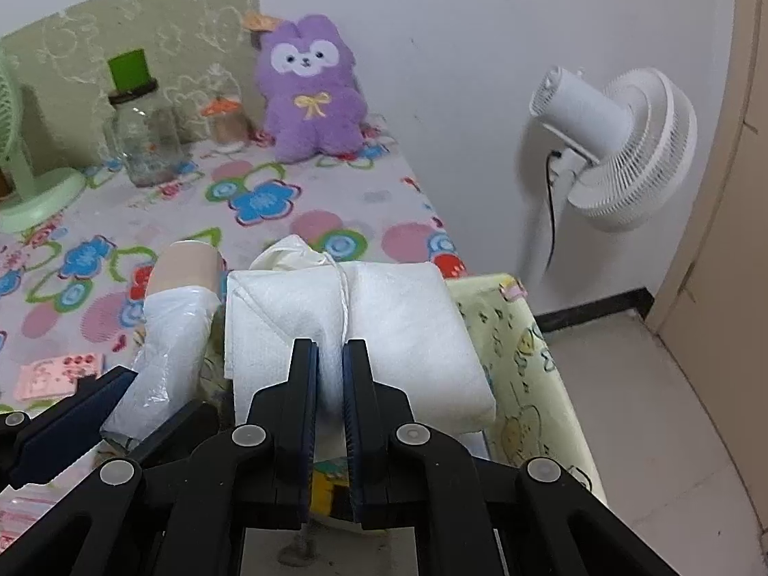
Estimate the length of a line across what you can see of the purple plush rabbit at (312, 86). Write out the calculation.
Real size ≈ 12.2 cm
Endpoints: (263, 93), (354, 81)
Apparent size = √((354 - 263)² + (93 - 81)²) = 92 px
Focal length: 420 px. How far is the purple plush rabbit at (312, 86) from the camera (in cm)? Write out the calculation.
Distance from the camera = focal length × real size / apparent size = 420 × 12.2 / 92 = 55.7 cm
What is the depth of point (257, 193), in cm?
48.9
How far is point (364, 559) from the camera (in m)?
0.170
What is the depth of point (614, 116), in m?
0.499
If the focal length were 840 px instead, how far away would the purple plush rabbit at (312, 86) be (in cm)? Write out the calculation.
Distance from the camera = focal length × real size / apparent size = 840 × 12.2 / 92 = 111.4 cm
